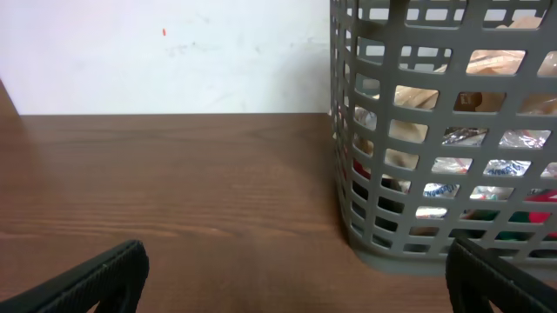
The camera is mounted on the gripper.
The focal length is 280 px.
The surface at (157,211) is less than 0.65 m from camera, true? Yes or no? Yes
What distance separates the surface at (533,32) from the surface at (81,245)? ~414 mm
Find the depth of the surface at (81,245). ~309 mm
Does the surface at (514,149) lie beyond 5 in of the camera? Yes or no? Yes
